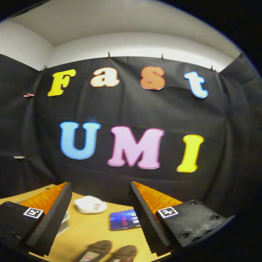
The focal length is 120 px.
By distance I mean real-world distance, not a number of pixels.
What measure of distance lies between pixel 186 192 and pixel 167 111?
669 millimetres

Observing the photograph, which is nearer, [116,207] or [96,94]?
[116,207]

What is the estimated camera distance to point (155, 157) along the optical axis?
754 mm

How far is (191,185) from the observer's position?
2.325ft

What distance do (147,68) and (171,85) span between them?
0.243m

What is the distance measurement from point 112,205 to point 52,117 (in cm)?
95.2

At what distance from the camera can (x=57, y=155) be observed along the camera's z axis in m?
0.825

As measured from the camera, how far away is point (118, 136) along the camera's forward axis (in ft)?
2.593

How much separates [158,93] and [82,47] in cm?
113.7

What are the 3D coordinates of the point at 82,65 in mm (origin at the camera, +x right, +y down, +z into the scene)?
(-423, -750, 923)

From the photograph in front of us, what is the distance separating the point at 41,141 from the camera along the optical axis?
34.06 inches

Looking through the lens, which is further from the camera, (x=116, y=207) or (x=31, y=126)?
(x=31, y=126)

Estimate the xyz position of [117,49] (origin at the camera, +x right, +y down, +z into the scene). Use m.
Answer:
(-0.064, -0.952, 0.938)

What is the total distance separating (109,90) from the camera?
2.764 ft

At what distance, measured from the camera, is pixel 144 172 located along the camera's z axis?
747mm

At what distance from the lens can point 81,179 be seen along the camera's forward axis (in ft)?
2.524

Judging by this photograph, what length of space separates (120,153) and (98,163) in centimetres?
17.6

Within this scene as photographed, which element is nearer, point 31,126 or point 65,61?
point 31,126

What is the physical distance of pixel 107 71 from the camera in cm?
87.2

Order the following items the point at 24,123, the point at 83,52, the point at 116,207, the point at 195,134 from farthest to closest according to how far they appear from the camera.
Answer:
the point at 83,52 > the point at 24,123 > the point at 195,134 > the point at 116,207

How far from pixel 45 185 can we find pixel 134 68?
4.720ft

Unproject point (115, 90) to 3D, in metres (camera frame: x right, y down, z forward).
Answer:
(-0.105, -0.343, 0.836)

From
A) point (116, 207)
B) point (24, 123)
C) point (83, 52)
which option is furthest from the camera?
point (83, 52)
